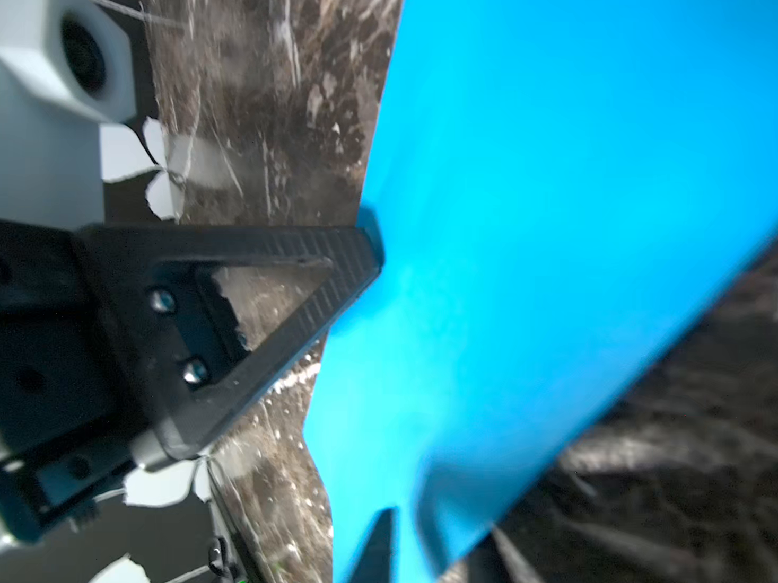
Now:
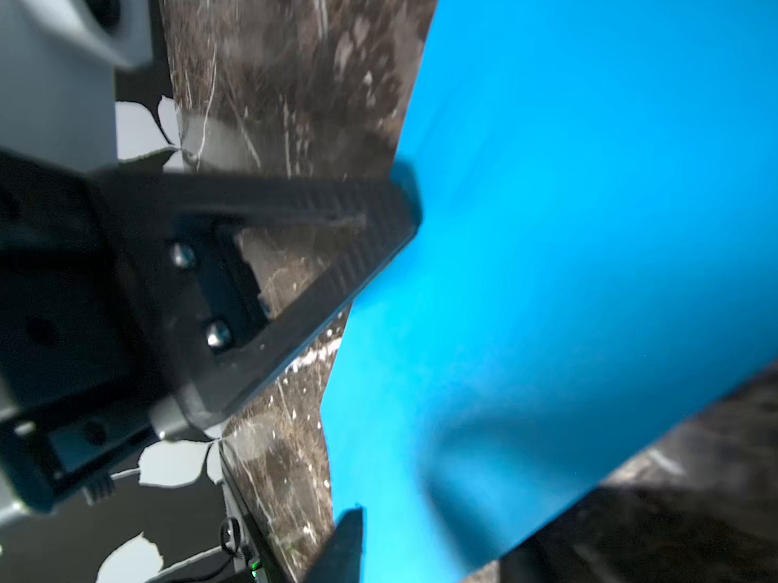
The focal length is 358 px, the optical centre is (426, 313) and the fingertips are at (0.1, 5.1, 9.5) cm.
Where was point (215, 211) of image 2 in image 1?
[191, 259]
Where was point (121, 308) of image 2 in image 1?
[104, 351]
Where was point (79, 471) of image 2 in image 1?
[65, 504]
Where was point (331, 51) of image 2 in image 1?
[303, 100]
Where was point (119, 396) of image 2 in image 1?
[101, 433]
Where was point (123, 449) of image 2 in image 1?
[106, 480]
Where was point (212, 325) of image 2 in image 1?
[189, 364]
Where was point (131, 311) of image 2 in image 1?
[113, 355]
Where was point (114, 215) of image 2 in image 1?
[98, 269]
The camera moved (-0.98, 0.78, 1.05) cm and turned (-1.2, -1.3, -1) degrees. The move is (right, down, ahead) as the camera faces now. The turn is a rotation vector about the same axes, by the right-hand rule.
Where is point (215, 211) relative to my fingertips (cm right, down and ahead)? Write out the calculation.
Same point in image 1: (191, 259)
Lens distortion: small
Without the rotation = (191, 259) rotated by (1.2, 1.3, 1) degrees = (203, 248)
Shift in y = 248 - 211 = 37 px
Pixels from centre = 248 - 313 = -65 px
Depth = (focal length * move down - pixels from centre * move ahead) / shift = (358 * 0.78 - (-65) * 1.05) / 37 = (279.24 - (-68.25)) / 37 = 347.49 / 37 = 9.4 cm
Right of the camera: about -5.6 cm
Down from the camera: about -2.5 cm
Offset = (right, down, depth) - fingertips = (-5.6, -2.5, 9.4) - (0.1, 5.1, 9.5) = (-5.7, -7.6, -0.1) cm
Would closing now pinch that exact spot? no
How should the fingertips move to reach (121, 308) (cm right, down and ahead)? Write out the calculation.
Same point in image 1: (104, 351)
Lens distortion: small
Without the rotation = (104, 351) rotated by (1.2, 1.3, 1) degrees = (118, 337)
Shift in y = 337 - 308 = 29 px
Pixels from centre = 337 - 313 = 24 px
Depth = (focal length * move down - pixels from centre * move ahead) / shift = (358 * 0.78 - 24 * 1.05) / 29 = (279.24 - 25.2) / 29 = 254.04 / 29 = 8.8 cm
Right of the camera = (x - centre x) * depth / focal length = (121 - 426) * 8.8 / 358 = -7.5 cm
Down from the camera = (y - centre y) * depth / focal length = (308 - 313) * 8.8 / 358 = -0.1 cm
Offset = (right, down, depth) - fingertips = (-7.5, -0.1, 8.8) - (0.1, 5.1, 9.5) = (-7.6, -5.2, -0.7) cm
Would closing now pinch that exact spot? no
